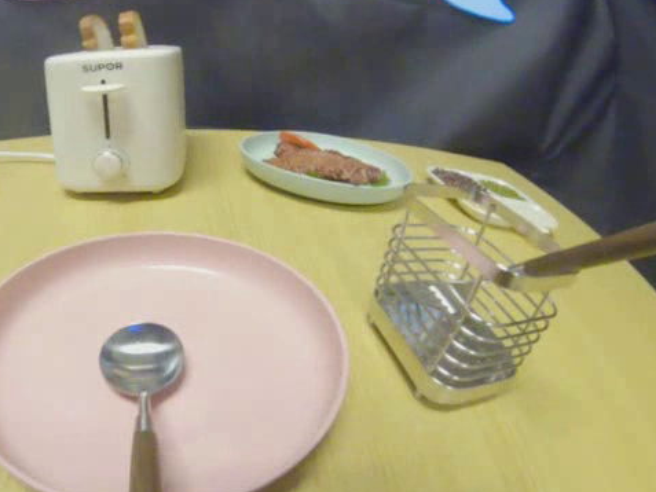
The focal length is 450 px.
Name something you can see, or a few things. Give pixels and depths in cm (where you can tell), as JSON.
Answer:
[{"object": "spoon", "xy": [142, 360], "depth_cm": 20.5}, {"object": "fork", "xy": [582, 257]}, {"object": "pink plate", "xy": [264, 378], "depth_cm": 22.9}, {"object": "wire cutlery holder", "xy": [461, 316]}]

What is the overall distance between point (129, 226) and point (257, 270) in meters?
0.153

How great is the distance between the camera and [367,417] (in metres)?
0.226

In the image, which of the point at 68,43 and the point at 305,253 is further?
the point at 68,43

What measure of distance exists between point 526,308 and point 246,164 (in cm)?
33.6

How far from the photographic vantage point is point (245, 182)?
1.674ft

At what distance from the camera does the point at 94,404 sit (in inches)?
7.23

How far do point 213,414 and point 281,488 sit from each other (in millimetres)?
55

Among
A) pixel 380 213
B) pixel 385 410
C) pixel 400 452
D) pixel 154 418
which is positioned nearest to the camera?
pixel 154 418

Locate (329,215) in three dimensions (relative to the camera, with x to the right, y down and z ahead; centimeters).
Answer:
(0.3, -3.6, 46.6)

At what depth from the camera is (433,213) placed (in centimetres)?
23.8

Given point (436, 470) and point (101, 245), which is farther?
point (101, 245)

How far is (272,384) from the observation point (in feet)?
0.744

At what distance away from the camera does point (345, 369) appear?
0.216 m

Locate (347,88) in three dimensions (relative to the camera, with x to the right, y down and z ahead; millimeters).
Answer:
(62, -335, 801)

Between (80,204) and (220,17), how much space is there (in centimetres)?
50.8

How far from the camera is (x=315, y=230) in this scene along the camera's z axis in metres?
0.426

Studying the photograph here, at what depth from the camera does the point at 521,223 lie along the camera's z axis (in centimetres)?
52.5
